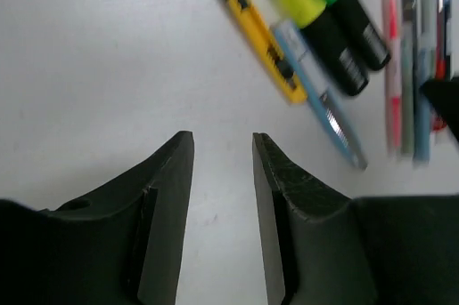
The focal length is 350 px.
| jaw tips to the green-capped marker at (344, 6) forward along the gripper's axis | 13.1 centimeters |
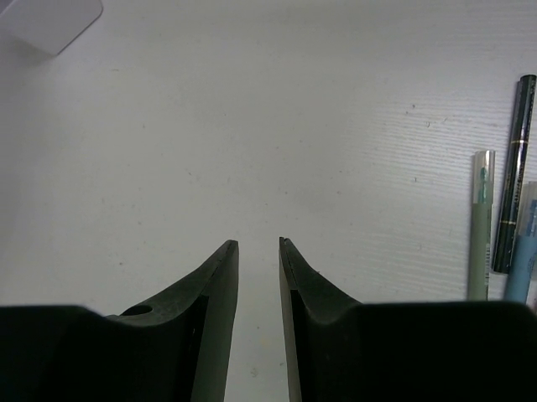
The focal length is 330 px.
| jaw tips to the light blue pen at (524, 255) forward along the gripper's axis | 3.3 centimeters |
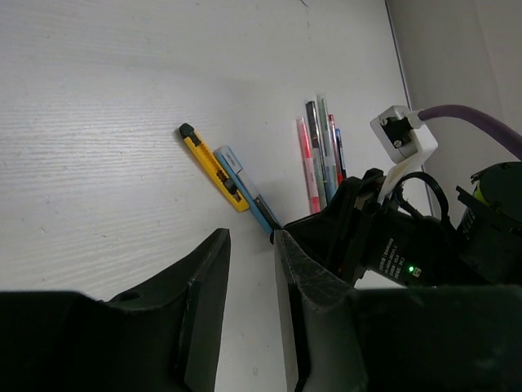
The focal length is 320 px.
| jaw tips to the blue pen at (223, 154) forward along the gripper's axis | 15.2 centimeters |
